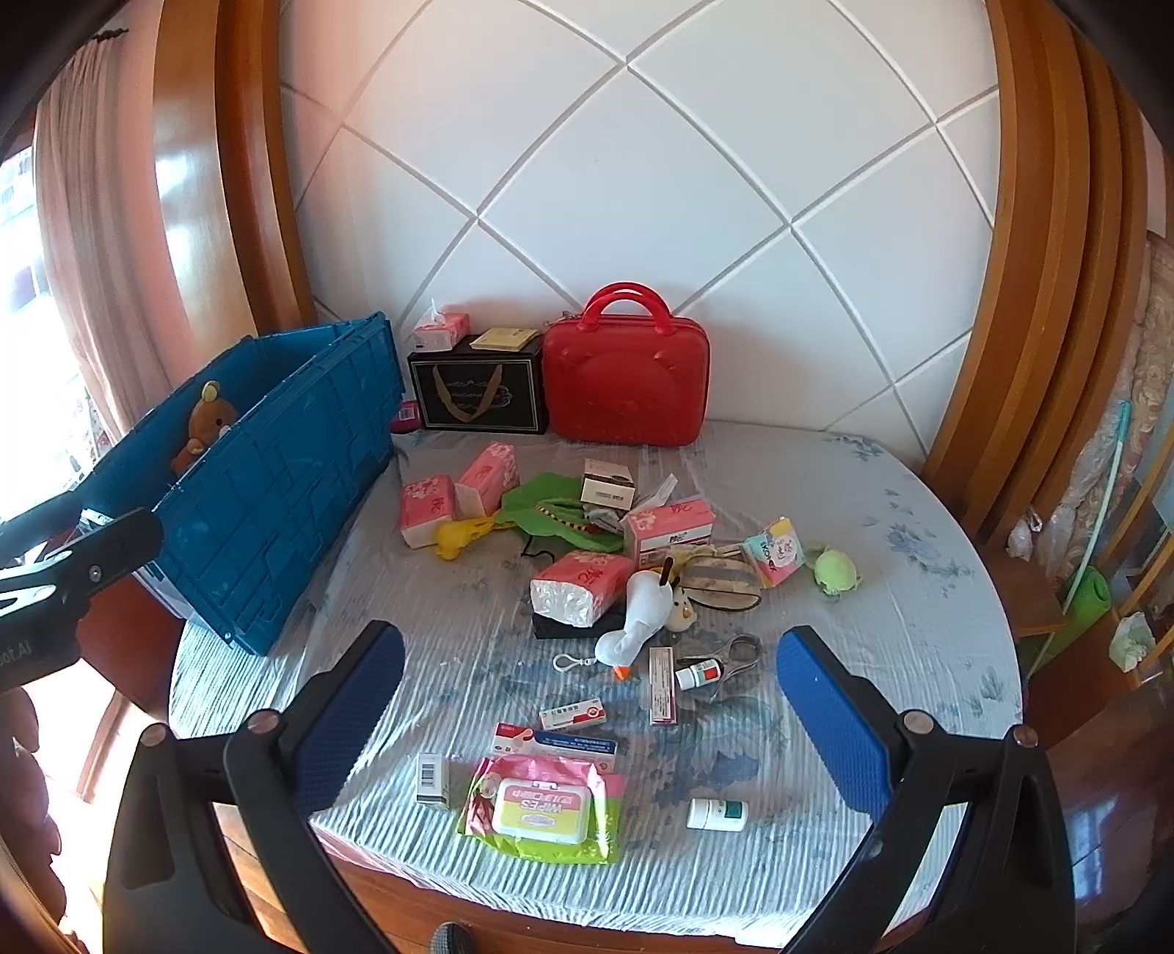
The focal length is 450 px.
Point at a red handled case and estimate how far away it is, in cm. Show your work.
Position in the image: (624, 382)
Edge pixels: (540, 358), (710, 367)
Apparent span = sqrt((710 - 540)^2 + (367 - 358)^2) = 170 px
True span: about 30.1 cm
Distance = focal length * true span / apparent span = 450 * 30.1 / 170 = 79.7 cm
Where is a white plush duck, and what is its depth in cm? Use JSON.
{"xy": [639, 617], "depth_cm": 50.5}
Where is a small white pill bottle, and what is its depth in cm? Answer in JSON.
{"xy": [717, 815], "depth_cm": 35.3}
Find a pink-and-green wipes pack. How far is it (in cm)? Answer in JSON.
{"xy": [544, 815], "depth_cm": 36.2}
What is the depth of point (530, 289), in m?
0.84
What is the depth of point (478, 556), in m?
0.67
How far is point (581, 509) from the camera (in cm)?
71.7
